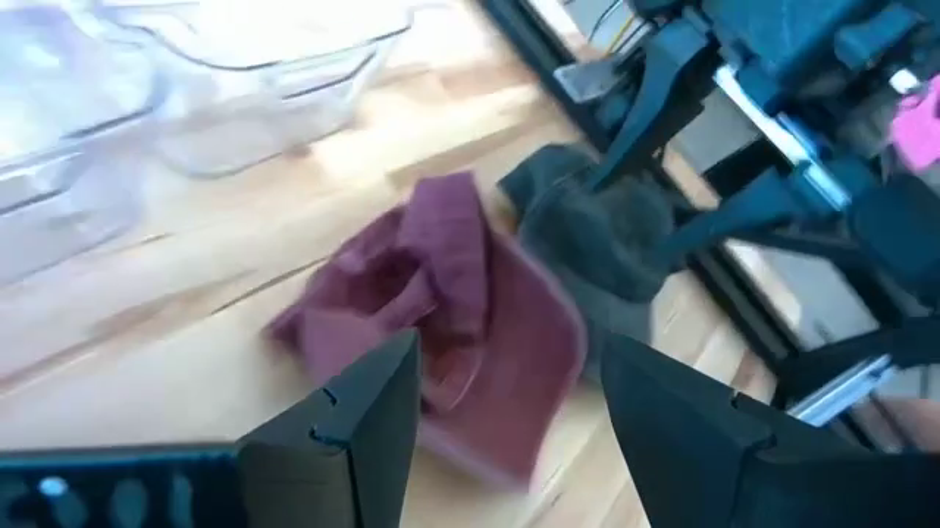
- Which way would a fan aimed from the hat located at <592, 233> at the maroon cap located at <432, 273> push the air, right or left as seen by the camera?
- Left
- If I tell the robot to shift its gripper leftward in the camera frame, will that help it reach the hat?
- No
